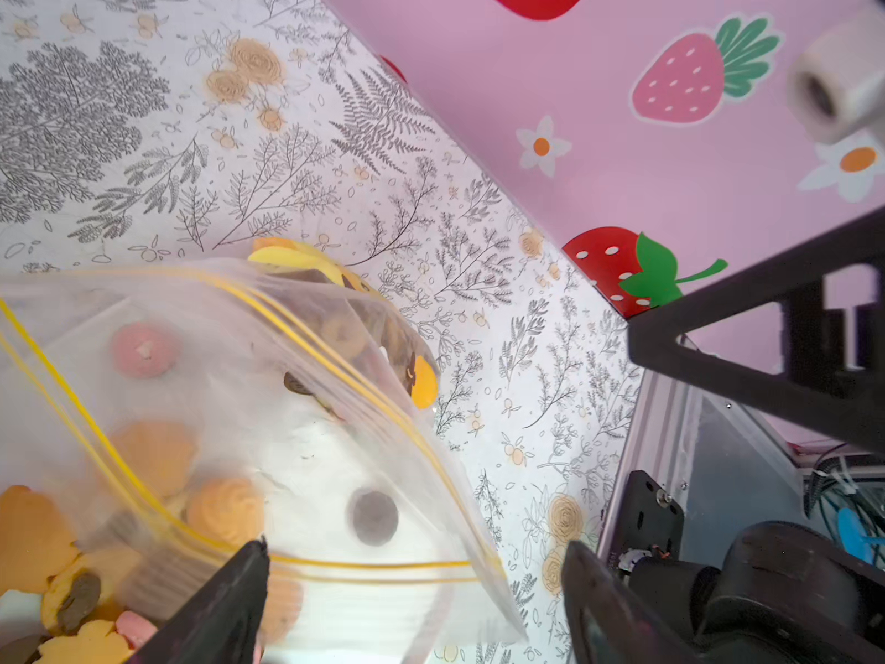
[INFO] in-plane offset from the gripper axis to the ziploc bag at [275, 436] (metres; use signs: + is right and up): (-0.09, -0.06)
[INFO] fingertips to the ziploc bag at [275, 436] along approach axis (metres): 0.12
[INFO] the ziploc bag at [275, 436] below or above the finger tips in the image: above
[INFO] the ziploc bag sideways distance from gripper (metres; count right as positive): -0.09
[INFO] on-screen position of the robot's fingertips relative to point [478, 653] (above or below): above
